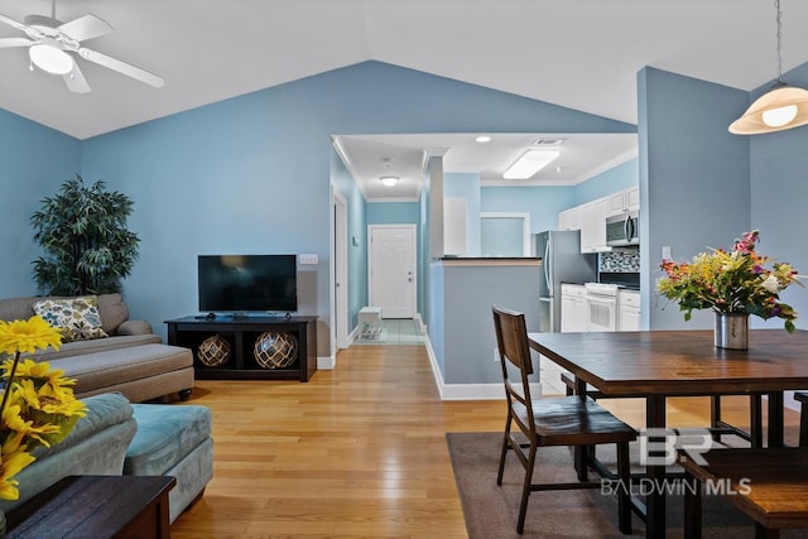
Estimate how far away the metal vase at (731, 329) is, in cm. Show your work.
Opposite edges: (731, 312), (731, 350)
Physical span ≈ 16.1 cm
Apparent span = 350 - 312 = 38 px
Focal length ≈ 410 px
Distance = focal length * physical span / apparent span = 410 * 16.1 / 38 = 173.7 cm
